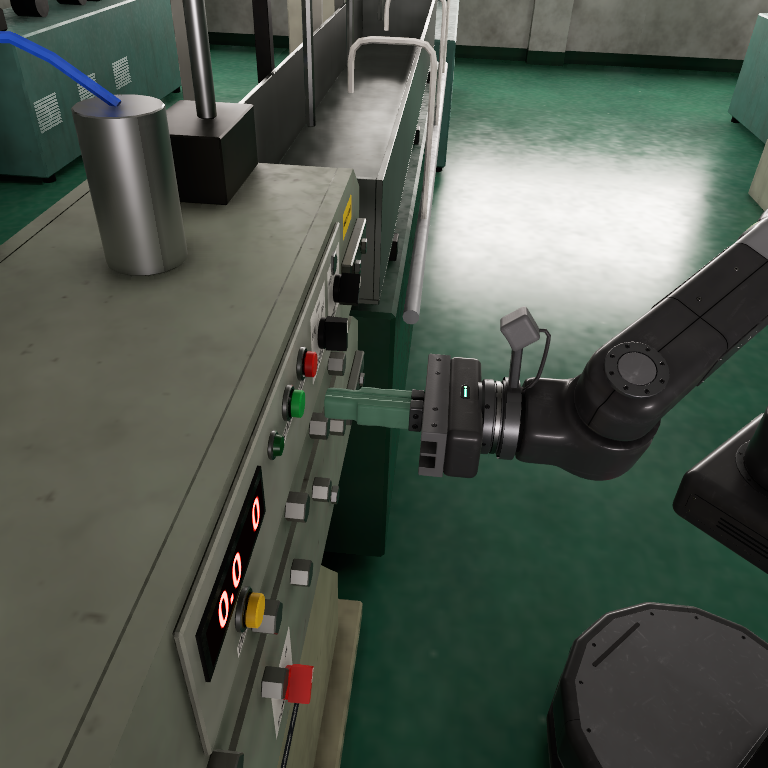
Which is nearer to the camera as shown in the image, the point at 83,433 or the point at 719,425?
the point at 83,433

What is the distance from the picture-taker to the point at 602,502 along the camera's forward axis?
2.17 m

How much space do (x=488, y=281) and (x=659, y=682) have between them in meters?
2.25

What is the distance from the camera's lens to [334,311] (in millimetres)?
828

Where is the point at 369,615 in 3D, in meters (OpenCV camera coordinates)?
(-0.039, 0.615, 1.809)

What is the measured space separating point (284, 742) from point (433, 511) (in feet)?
3.79

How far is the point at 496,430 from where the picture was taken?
21.69 inches

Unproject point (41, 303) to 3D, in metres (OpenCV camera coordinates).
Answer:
(-0.312, -0.073, 0.620)

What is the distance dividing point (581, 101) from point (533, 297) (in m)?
3.91

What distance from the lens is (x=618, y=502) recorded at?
7.127ft

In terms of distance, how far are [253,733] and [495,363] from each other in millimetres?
2295

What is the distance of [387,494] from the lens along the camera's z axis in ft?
5.69

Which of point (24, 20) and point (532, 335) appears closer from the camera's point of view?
point (532, 335)

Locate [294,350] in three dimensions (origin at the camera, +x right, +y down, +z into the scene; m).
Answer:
(-0.079, -0.030, 0.605)

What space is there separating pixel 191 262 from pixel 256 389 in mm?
234

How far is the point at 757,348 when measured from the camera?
9.644ft

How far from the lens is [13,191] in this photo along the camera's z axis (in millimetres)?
4111

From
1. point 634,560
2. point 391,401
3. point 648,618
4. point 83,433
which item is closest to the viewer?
point 83,433

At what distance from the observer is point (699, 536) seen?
6.783 feet

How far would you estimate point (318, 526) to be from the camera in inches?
35.14

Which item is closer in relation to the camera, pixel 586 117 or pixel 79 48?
pixel 79 48

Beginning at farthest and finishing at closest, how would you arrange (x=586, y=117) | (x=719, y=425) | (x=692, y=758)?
1. (x=586, y=117)
2. (x=719, y=425)
3. (x=692, y=758)

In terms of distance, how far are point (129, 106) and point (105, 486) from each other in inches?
14.17
